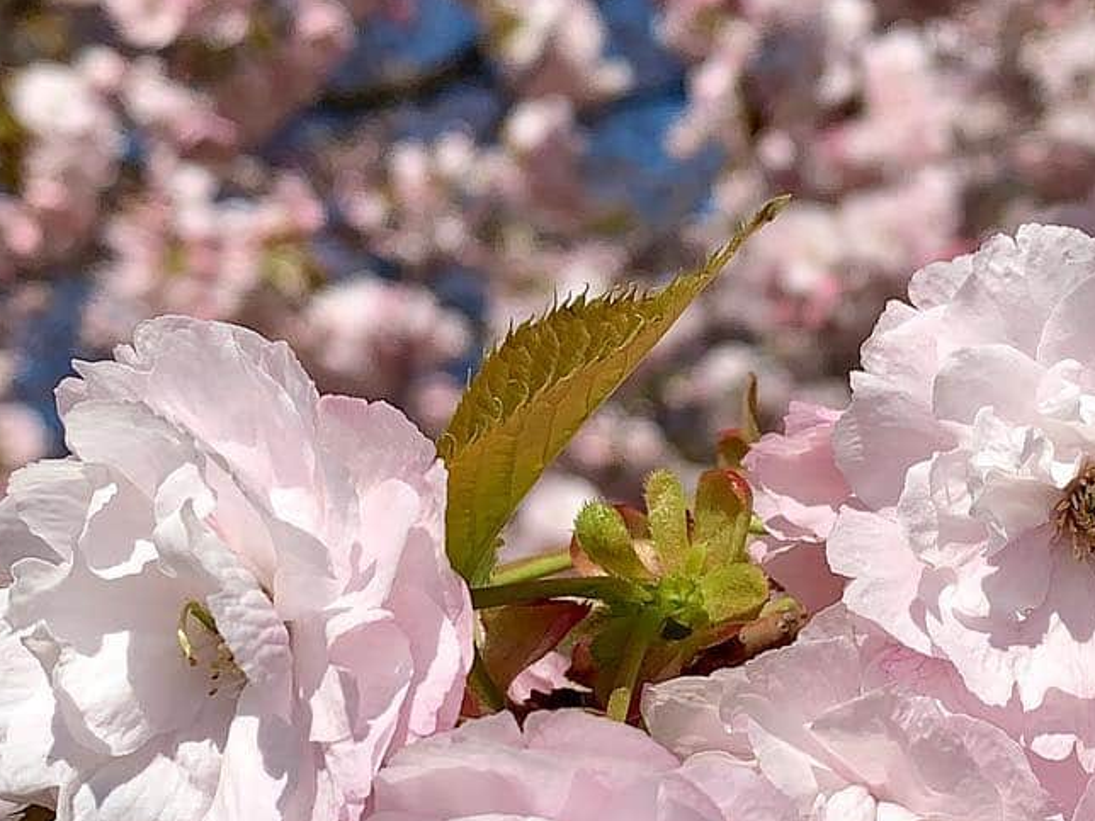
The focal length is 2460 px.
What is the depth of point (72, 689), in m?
0.193
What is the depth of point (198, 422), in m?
0.194
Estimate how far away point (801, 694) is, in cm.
19.6
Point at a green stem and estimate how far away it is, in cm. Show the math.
Pixel: (541, 590)
Opposite edges: (471, 597), (616, 582)
Size in pixels = √((616 - 471)² + (597 - 582)²) = 146 px
Actual size ≈ 1.2 cm
Depth = focal length · actual size / size in pixels = 2460 · 1.2 / 146 = 20.2 cm
